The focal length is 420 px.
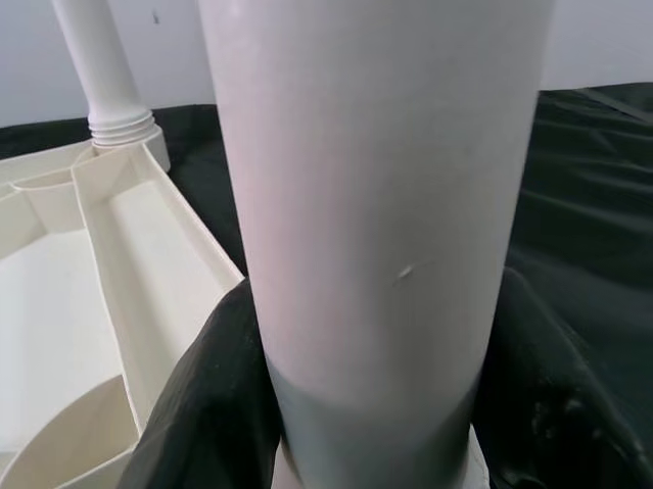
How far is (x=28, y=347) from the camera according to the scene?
0.733ft

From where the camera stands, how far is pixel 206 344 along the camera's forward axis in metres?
0.065

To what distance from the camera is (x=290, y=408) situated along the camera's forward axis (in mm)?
63

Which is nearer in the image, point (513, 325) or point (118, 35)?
point (513, 325)

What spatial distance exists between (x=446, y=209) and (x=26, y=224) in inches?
14.24

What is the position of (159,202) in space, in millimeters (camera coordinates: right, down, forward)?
(-138, -35, 344)

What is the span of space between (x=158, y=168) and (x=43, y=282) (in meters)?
0.121

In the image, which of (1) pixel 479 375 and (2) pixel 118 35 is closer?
(1) pixel 479 375

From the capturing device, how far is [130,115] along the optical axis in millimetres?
352

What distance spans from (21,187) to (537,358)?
14.69 inches

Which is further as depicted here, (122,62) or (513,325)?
(122,62)

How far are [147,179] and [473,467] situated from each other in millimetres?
360

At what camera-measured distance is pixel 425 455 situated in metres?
0.063

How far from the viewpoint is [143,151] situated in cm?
35.6

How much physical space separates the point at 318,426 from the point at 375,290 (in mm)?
24

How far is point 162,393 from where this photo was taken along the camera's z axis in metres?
0.064

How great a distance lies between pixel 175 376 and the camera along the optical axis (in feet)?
0.212

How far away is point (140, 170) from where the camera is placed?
0.361 meters

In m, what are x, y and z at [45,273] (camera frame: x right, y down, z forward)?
(-0.192, 0.020, 0.282)

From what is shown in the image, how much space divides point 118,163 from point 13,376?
0.625ft

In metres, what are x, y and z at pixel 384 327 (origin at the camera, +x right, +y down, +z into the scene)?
(0.007, 0.010, 0.053)
